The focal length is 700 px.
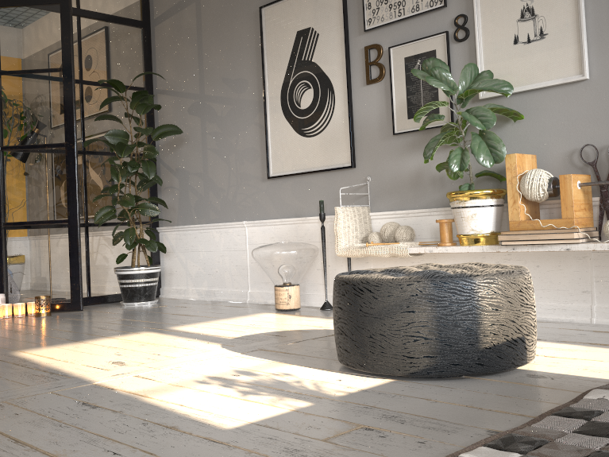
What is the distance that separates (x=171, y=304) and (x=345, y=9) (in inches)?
99.4

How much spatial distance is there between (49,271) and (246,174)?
5.20 feet

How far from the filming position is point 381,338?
7.67 ft

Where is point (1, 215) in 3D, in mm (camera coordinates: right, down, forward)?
(-2193, -93, 5072)

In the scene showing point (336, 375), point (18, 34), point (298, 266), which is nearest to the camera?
point (336, 375)

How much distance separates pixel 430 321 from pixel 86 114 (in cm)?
416

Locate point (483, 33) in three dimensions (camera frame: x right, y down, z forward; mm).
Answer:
(957, -1038, 3721)

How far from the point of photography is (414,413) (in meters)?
1.92

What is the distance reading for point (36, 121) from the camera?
5079 millimetres

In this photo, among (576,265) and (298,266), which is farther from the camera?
(298,266)

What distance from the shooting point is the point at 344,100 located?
4.44 m

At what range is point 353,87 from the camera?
4416 millimetres

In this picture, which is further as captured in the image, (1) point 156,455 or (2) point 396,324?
(2) point 396,324

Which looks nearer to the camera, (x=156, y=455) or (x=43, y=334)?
(x=156, y=455)

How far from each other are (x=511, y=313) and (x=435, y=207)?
1.73m

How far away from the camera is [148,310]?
4.97 meters

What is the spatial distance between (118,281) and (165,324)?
142 centimetres

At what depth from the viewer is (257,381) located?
243 centimetres

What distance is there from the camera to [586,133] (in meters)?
3.38

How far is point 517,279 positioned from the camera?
7.77 ft

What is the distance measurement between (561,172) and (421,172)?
0.85 m

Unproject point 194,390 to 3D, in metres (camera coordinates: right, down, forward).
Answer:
(-0.36, 0.53, 2.33)

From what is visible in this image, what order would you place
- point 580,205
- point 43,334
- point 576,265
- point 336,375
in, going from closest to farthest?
point 336,375 < point 580,205 < point 576,265 < point 43,334
